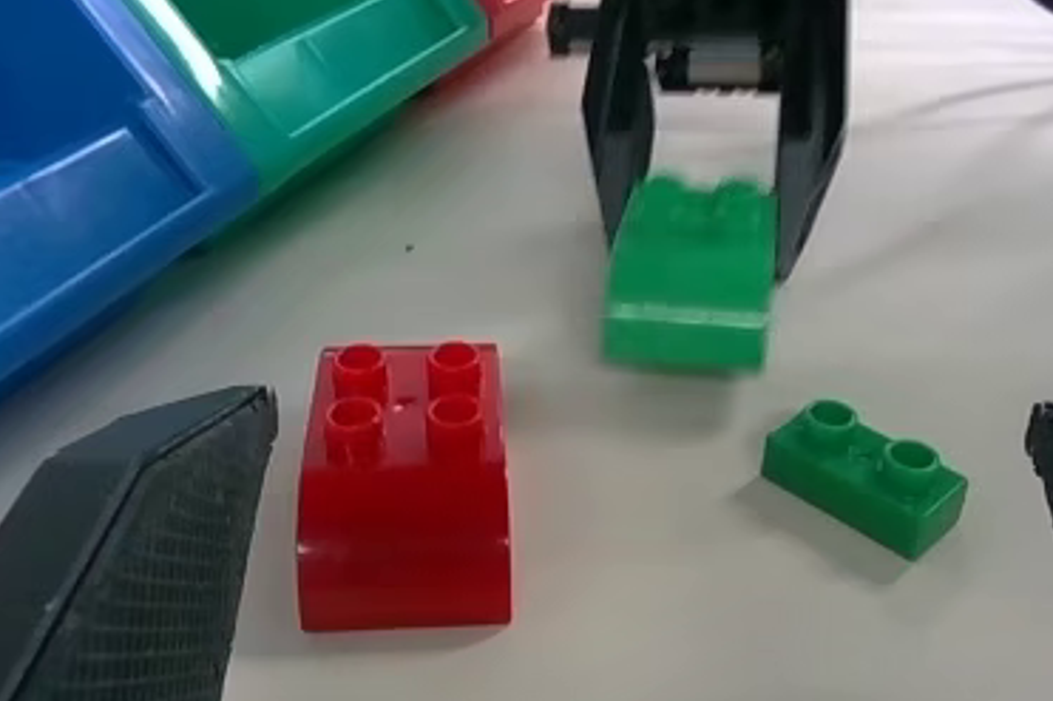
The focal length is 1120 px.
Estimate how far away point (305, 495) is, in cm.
16.9
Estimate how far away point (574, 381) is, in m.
0.228
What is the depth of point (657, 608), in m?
0.175
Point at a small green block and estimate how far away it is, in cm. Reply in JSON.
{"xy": [889, 486], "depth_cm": 18.8}
